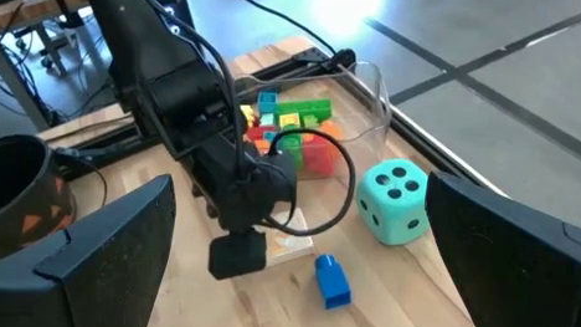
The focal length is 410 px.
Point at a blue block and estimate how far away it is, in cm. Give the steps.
Position in the image: (333, 285)
Edges: (324, 254), (339, 306)
Size in the image = sqrt((339 - 324)**2 + (306 - 254)**2) = 54 px
Real size ~ 6.2 cm
Distance = focal length * real size / size in the image = 410 * 6.2 / 54 = 47.1 cm
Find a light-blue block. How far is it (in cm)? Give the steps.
Position in the image: (391, 188)
Edges: (390, 159), (394, 244)
Size in the image = sqrt((394 - 390)**2 + (244 - 159)**2) = 85 px
Real size ~ 10.8 cm
Distance = focal length * real size / size in the image = 410 * 10.8 / 85 = 52.1 cm
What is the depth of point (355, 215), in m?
0.58
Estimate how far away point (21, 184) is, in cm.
64.2
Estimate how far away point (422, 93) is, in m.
2.12
